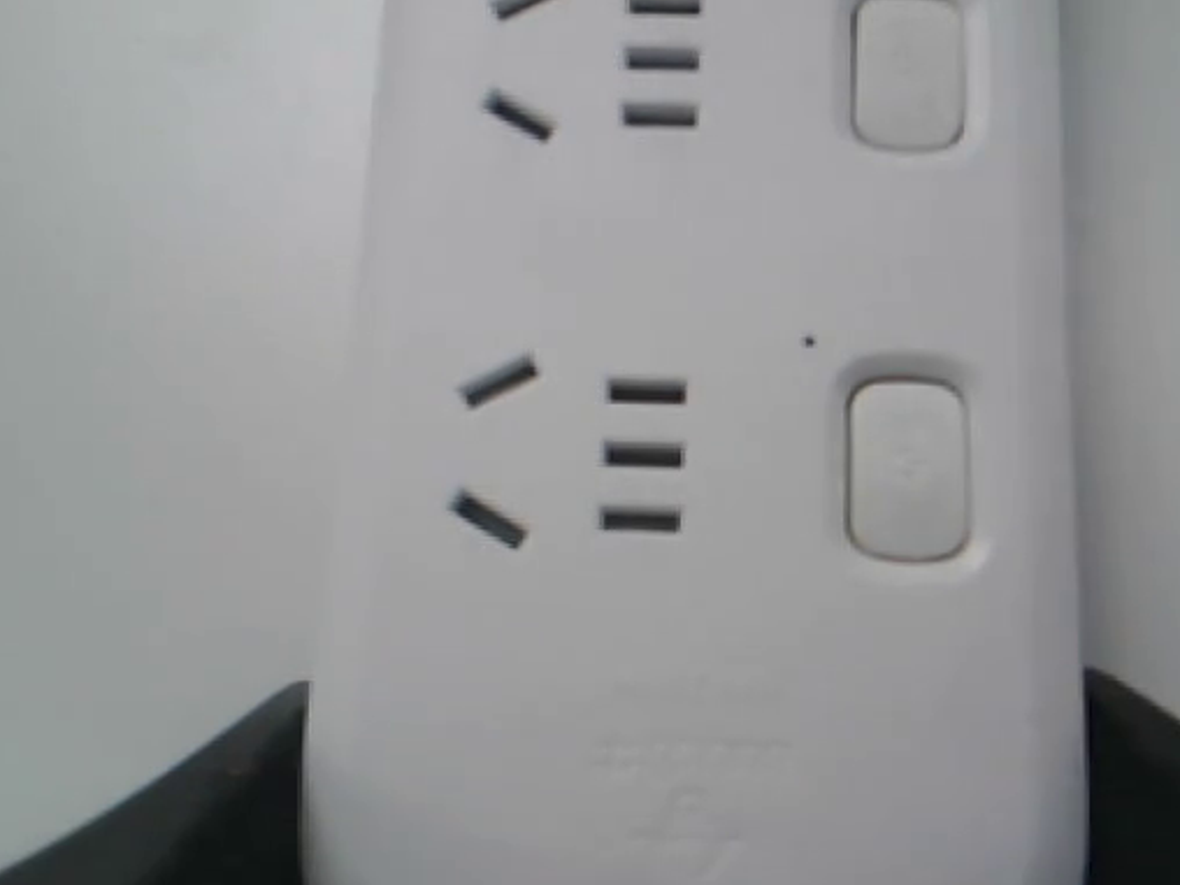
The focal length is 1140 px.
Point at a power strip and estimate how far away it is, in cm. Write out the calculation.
Location: (688, 695)
Endpoints: (347, 517), (1074, 517)
Span in the image = 1074 - 347 = 727 px
Physical span ~ 6.5 cm
Distance = focal length * physical span / span in the image = 1140 * 6.5 / 727 = 10.2 cm
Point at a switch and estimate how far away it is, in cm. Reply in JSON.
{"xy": [909, 472], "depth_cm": 10.2}
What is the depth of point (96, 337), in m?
0.146
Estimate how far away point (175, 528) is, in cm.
14.0
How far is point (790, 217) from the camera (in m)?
0.110
